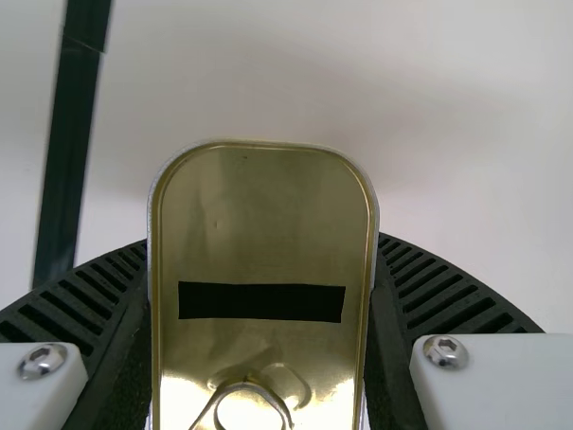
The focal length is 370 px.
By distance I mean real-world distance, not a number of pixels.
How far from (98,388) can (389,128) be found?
0.517ft

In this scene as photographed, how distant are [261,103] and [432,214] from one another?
9.8 centimetres

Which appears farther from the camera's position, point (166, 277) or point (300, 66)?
point (300, 66)

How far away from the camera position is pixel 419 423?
0.057 metres

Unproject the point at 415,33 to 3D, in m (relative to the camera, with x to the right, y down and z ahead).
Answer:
(0.062, -0.087, 0.176)

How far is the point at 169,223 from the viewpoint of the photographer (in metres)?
0.092

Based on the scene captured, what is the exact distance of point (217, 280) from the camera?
0.093 m

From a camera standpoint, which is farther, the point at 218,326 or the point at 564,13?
the point at 564,13

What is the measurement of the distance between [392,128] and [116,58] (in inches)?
5.19

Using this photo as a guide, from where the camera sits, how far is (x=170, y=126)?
172mm

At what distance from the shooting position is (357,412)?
96 mm

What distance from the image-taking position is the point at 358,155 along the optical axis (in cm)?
17.8

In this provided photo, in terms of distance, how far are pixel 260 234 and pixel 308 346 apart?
3.1 centimetres

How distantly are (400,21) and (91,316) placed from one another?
0.582 feet

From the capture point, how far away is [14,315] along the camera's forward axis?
7.6 centimetres

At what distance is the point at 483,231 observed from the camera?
0.604ft

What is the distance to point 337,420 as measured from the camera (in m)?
0.096

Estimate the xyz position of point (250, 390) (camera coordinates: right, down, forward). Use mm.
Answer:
(-9, 44, 93)

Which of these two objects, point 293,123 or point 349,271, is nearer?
point 349,271

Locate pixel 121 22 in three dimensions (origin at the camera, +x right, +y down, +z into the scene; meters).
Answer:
(-0.074, -0.087, 0.168)

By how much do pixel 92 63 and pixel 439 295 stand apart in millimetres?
172
